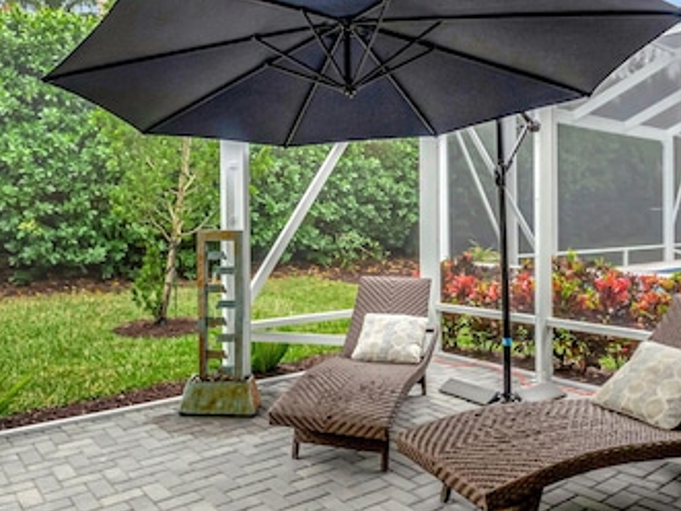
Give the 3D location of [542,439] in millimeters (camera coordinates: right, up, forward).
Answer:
(1073, -983, 3376)

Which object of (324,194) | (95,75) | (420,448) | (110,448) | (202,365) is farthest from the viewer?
(324,194)

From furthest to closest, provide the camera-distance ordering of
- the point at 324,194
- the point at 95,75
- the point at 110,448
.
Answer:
1. the point at 324,194
2. the point at 110,448
3. the point at 95,75

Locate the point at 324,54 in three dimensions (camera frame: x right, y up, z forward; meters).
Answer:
(-0.10, 1.20, 3.51)

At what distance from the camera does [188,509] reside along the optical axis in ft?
11.1

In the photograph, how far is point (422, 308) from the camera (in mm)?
5533

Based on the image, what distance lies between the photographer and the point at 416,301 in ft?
18.2

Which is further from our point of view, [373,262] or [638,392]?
[373,262]

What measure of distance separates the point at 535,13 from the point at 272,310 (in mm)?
4715

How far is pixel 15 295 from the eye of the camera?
6451mm

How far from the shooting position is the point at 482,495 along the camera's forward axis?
2882mm

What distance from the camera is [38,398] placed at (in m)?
5.37

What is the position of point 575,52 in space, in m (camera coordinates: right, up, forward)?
(1.14, 1.00, 2.99)

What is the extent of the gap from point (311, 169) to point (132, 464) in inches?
183

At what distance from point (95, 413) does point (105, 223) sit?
8.75ft

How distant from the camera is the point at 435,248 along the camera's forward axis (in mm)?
6904

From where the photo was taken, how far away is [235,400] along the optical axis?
4980 mm

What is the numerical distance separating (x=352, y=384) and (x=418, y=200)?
3.33 m

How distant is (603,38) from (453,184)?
4080 mm

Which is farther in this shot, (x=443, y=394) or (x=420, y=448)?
(x=443, y=394)

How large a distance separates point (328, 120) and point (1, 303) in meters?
4.50

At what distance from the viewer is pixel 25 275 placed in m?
6.48

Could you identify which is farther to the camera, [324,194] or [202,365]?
[324,194]
